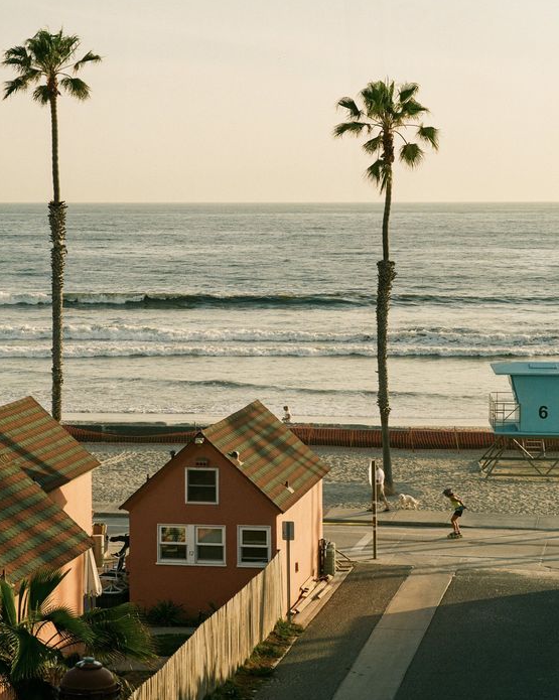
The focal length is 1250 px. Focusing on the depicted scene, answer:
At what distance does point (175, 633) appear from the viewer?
23.6m

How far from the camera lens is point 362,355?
70227 mm

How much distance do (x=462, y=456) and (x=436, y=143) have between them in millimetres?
10996

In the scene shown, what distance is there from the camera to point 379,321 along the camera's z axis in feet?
123

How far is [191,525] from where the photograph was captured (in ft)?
80.5

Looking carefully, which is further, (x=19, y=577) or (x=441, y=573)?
(x=441, y=573)

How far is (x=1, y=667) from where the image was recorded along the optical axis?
14373 millimetres

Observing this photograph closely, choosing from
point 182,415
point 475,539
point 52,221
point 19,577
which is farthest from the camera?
point 182,415

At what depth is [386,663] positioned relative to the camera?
21036 mm

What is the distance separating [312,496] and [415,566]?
298 cm

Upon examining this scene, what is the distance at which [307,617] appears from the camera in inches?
944

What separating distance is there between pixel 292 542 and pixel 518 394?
1646 cm

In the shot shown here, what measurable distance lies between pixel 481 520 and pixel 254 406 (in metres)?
8.72

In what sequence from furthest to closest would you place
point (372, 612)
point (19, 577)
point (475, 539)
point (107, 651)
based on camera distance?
point (475, 539), point (372, 612), point (19, 577), point (107, 651)

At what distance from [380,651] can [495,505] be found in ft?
44.0

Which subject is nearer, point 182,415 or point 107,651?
point 107,651

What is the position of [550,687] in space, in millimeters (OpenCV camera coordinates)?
(4284, 5335, 19774)

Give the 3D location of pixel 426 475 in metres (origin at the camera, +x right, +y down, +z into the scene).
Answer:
(4.51, 3.86, 38.30)

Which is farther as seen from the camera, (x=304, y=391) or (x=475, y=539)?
(x=304, y=391)

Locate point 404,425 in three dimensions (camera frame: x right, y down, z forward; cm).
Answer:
(504, 305, 5033)

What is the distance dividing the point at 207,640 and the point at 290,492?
6.45 m

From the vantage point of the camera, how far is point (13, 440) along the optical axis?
25.5m

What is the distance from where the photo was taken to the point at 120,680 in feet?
46.2
